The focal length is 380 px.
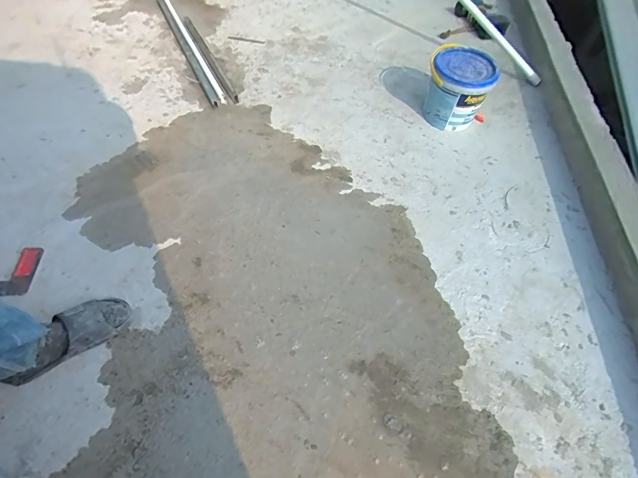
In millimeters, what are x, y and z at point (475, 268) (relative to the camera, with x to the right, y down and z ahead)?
(400, 74, 977)

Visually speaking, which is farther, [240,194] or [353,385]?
[240,194]

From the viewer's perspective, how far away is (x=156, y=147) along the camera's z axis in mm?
1185

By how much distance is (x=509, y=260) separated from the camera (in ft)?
3.262

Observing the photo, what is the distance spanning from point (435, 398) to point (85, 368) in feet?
2.414

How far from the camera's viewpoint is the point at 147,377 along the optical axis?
79.4cm

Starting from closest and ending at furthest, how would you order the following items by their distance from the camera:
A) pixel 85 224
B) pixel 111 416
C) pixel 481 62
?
1. pixel 111 416
2. pixel 85 224
3. pixel 481 62

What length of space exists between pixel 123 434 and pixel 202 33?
1444mm

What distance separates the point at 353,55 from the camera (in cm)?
153.4

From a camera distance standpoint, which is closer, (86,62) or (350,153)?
(350,153)

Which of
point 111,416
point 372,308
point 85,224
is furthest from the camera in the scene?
point 85,224

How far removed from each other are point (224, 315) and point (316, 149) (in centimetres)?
61.3

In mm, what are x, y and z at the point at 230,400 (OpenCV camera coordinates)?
(-180, 330, 778)

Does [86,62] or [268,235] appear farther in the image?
[86,62]

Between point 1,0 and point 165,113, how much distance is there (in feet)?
3.478

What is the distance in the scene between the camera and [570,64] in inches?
52.42

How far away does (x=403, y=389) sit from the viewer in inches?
31.64

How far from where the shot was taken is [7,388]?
759 millimetres

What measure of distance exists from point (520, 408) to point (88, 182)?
1.224 meters

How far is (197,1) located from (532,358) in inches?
74.23

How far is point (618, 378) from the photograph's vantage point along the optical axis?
32.23 inches

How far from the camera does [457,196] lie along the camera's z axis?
3.656 feet

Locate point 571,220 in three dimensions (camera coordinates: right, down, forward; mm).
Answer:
(697, -52, 1052)
